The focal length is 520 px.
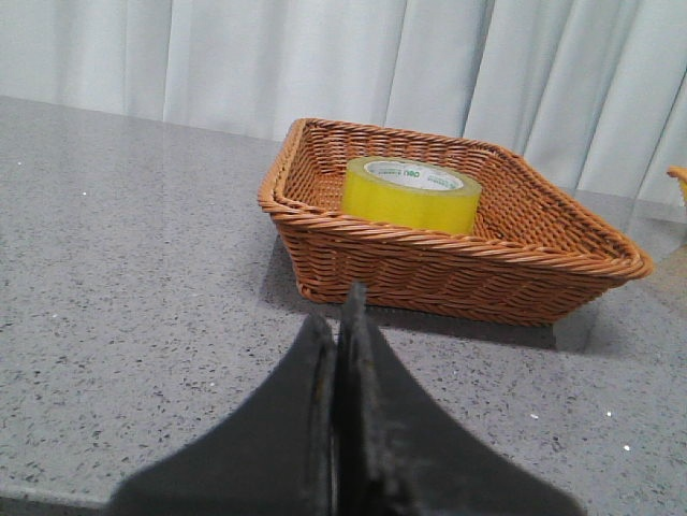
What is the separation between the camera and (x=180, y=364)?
26.0 cm

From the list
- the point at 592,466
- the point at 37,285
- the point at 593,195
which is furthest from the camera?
the point at 593,195

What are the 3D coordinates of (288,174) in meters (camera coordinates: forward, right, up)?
(0.366, -0.039, 0.041)

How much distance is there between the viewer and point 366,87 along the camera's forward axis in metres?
0.745

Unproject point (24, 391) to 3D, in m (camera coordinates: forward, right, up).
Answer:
(0.227, -0.137, -0.067)

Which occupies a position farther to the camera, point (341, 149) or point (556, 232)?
point (341, 149)

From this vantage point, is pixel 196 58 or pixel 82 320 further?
pixel 196 58

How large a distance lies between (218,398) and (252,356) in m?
0.037

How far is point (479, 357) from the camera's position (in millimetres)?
309

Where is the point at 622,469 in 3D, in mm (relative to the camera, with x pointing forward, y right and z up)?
(241, 126, -106)

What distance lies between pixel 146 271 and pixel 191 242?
0.058 metres

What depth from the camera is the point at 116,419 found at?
0.724 ft

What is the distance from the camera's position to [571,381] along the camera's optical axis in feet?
0.991

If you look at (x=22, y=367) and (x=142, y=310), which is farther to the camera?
(x=142, y=310)

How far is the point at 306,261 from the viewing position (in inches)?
12.53

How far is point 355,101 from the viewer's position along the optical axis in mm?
754

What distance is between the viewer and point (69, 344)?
0.261m

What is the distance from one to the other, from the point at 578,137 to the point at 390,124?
0.920 feet

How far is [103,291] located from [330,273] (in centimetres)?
13.4

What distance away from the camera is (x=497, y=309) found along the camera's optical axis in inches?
13.30

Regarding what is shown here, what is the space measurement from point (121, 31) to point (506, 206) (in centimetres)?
55.9

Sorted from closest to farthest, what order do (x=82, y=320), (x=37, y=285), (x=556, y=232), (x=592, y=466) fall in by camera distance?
(x=592, y=466) → (x=82, y=320) → (x=37, y=285) → (x=556, y=232)

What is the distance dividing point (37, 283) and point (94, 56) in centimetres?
52.6
